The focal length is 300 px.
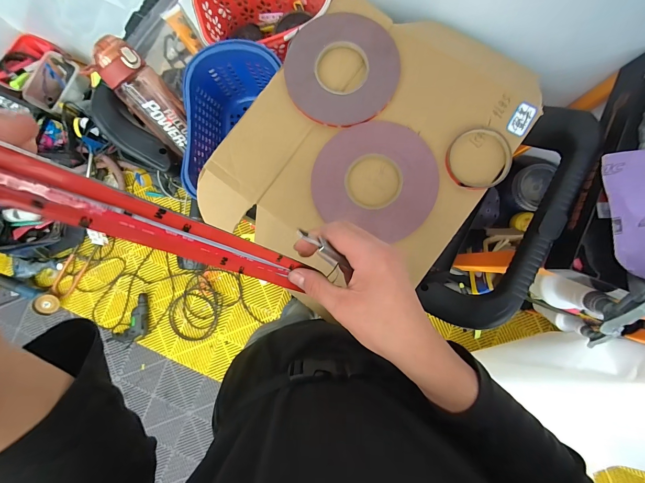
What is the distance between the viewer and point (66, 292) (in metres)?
1.44

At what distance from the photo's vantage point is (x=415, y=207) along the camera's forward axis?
42.3 cm

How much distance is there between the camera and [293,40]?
443 millimetres

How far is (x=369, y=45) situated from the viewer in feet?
1.44

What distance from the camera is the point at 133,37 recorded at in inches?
18.68

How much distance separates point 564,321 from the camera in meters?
0.90

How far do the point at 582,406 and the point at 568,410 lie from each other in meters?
0.08

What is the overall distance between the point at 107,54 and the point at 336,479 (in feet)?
1.94

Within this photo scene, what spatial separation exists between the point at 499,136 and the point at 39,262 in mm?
1939

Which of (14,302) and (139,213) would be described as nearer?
(139,213)

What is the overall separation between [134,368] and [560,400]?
1.88 meters

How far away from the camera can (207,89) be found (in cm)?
51.0

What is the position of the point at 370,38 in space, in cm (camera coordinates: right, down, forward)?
(7.1, -30.2, 43.9)

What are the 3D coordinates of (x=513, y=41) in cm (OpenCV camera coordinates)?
(35.6, -37.5, 55.1)

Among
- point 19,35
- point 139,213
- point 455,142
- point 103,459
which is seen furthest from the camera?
point 19,35

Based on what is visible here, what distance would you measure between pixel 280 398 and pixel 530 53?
0.70 m

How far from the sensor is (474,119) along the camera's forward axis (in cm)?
43.1

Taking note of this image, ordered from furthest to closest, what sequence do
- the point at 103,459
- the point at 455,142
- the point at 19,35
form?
1. the point at 19,35
2. the point at 455,142
3. the point at 103,459

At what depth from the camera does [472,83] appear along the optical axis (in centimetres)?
42.7

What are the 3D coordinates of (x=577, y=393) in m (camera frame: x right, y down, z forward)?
(0.931, 0.557, 1.077)

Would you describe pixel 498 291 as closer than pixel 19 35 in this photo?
Yes

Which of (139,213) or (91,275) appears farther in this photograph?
(91,275)

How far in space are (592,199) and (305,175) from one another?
41.3cm
